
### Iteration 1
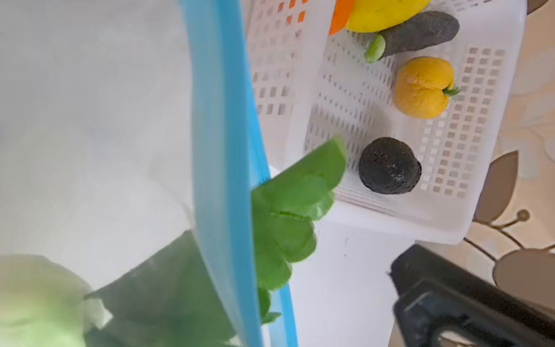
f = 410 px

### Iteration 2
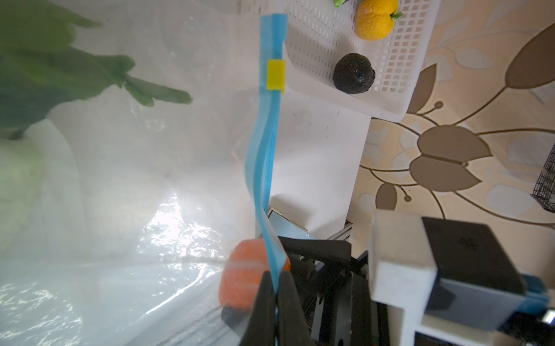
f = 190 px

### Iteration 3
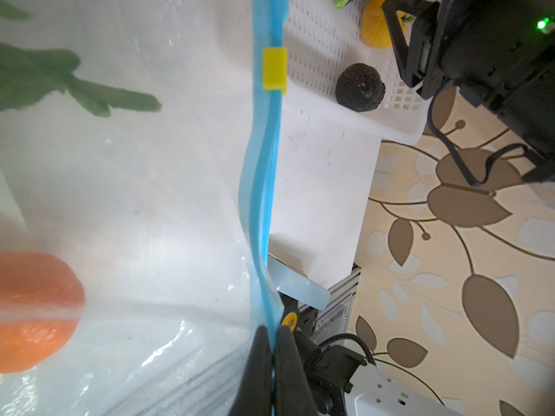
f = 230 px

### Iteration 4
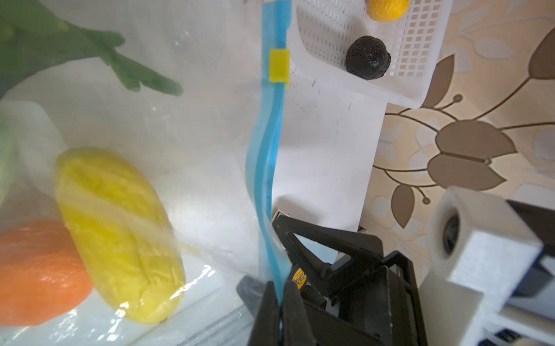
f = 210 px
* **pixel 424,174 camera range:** 52.3 cm
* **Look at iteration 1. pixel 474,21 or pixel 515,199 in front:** pixel 474,21
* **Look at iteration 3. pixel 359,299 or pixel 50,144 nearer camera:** pixel 50,144
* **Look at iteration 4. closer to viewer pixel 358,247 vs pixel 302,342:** pixel 302,342
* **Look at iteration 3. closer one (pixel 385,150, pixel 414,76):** pixel 414,76
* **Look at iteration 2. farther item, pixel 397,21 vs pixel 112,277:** pixel 397,21
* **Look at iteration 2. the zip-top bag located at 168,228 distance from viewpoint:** 21.8 cm
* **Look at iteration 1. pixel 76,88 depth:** 24.5 cm
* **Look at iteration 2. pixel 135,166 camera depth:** 18.2 cm
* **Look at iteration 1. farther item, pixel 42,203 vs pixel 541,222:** pixel 541,222
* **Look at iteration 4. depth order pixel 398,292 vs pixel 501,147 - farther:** pixel 501,147
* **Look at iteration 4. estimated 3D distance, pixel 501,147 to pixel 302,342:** 58.2 cm
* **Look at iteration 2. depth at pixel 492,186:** 41.7 cm
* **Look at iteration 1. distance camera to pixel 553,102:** 60.6 cm
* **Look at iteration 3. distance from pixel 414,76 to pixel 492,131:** 37.7 cm
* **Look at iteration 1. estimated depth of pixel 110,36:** 25.5 cm
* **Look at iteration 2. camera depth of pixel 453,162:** 45.8 cm
